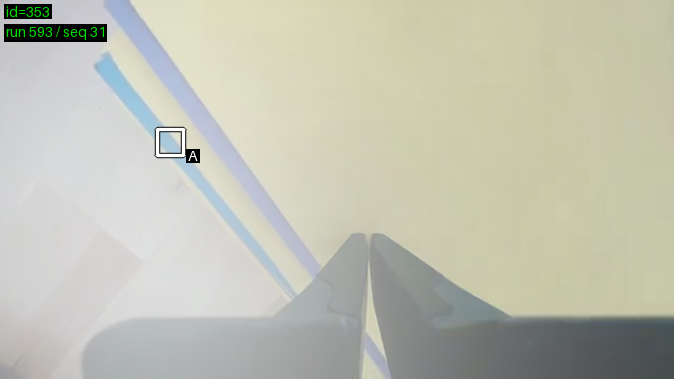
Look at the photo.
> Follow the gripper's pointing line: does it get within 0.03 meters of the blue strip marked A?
nope
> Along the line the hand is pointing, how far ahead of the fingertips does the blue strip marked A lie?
0.021 meters
